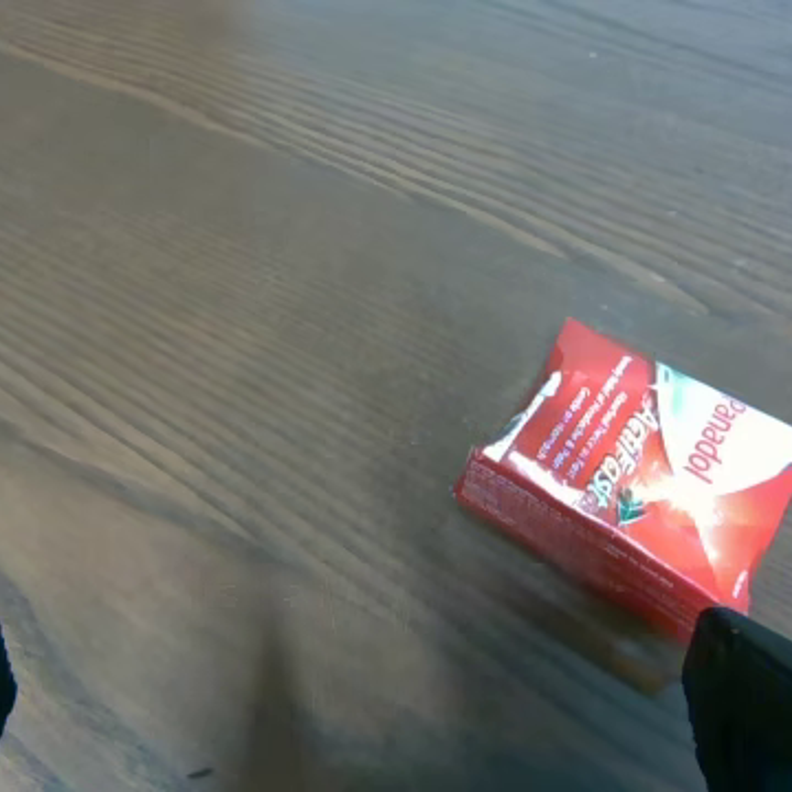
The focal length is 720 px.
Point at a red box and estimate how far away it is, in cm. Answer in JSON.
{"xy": [636, 476], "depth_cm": 20.3}
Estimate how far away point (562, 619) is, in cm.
21.2
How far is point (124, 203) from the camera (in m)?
0.33
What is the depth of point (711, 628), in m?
0.09
